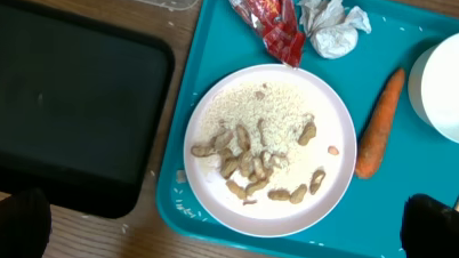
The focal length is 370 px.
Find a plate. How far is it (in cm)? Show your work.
Location: (270, 218)
Edge pixels: (208, 212), (332, 88)
Apparent size = √((332 - 208)² + (212 - 88)²) = 175 px
Physical size ≈ 18.6 cm
Distance from the camera = focal length · physical size / apparent size = 370 · 18.6 / 175 = 39.3 cm
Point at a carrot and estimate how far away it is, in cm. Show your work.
Location: (375, 139)
Edge pixels: (363, 177), (393, 75)
Apparent size = √((393 - 363)² + (177 - 75)²) = 106 px
Physical size ≈ 11.8 cm
Distance from the camera = focal length · physical size / apparent size = 370 · 11.8 / 106 = 41.2 cm
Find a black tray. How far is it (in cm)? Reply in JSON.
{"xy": [16, 95], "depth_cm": 39.4}
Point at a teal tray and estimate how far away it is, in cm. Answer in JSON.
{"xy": [352, 243], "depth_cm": 42.5}
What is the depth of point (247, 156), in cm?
39.0
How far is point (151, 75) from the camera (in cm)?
40.4
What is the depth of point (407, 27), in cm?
42.5
